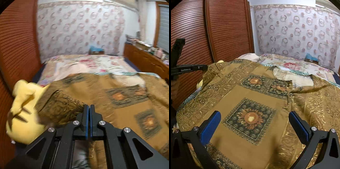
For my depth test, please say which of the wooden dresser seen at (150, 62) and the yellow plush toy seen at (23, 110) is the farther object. The wooden dresser
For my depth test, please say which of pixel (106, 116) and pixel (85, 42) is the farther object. Pixel (85, 42)
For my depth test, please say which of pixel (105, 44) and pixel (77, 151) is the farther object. Pixel (105, 44)
